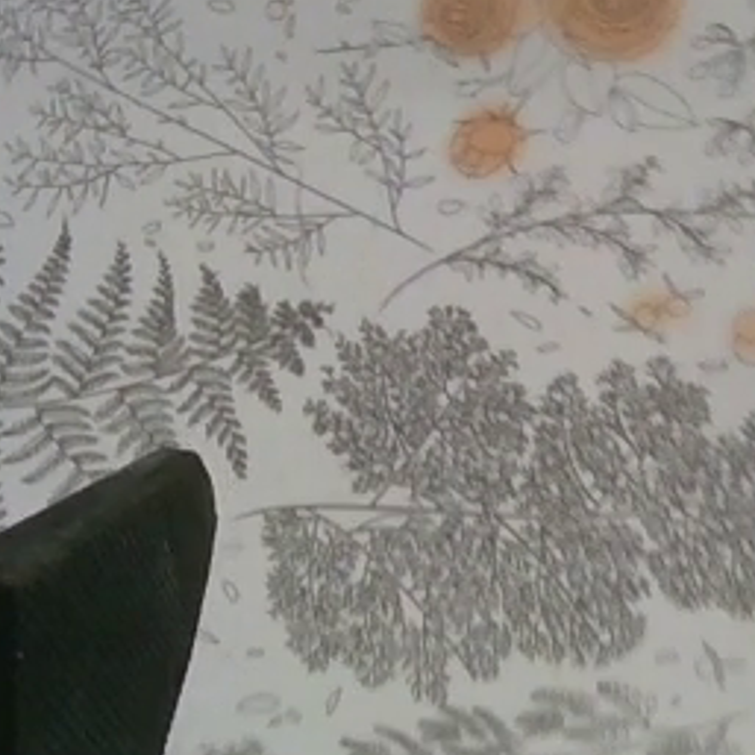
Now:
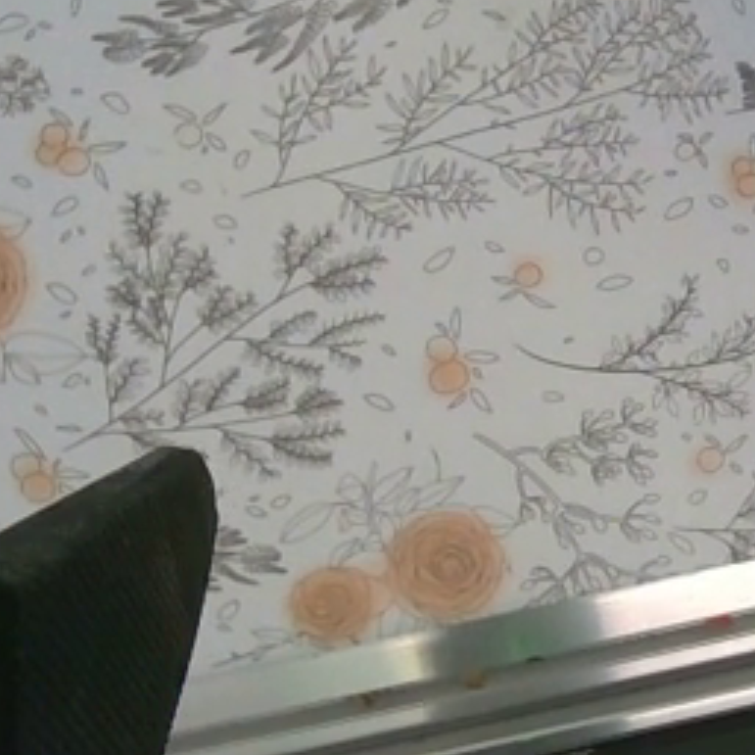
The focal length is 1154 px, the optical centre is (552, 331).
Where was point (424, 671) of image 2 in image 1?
out of view
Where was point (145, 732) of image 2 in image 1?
on the gripper
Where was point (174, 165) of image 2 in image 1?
out of view
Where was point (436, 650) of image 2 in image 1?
out of view
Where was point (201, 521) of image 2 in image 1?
on the gripper
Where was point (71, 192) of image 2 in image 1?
out of view
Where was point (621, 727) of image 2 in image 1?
out of view
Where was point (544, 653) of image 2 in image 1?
out of view
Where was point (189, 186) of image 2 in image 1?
out of view
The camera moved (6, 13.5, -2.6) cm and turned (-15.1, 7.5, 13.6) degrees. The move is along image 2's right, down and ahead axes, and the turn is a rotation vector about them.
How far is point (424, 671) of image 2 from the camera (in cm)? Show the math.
In image 1: out of view, so can't triangulate
Depth by eye ≈ 40.2 cm
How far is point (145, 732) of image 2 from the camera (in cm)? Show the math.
In image 1: it moves with the camera, so can't triangulate
Depth by eye ≈ 12.3 cm
